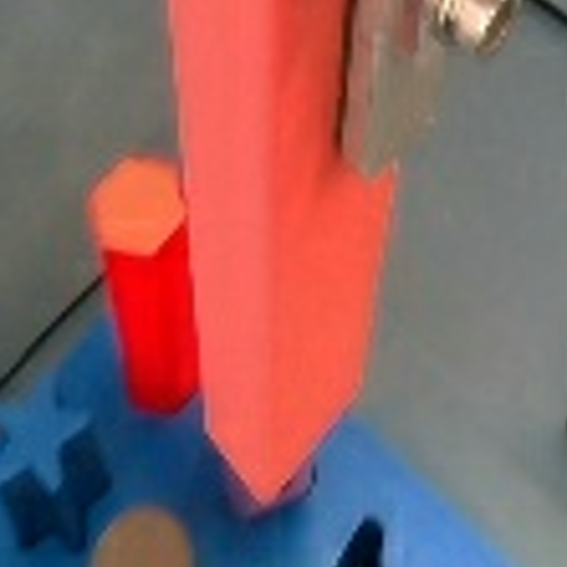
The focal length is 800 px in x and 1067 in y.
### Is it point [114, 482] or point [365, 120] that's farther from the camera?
Point [114, 482]

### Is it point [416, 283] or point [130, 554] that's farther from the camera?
Point [416, 283]

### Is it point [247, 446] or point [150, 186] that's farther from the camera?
Point [150, 186]

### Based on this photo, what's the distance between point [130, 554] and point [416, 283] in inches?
Roughly 9.6 inches

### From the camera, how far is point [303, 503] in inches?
Roughly 15.1 inches

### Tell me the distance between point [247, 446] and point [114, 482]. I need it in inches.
Roughly 7.5 inches

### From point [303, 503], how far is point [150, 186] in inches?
Roughly 5.4 inches

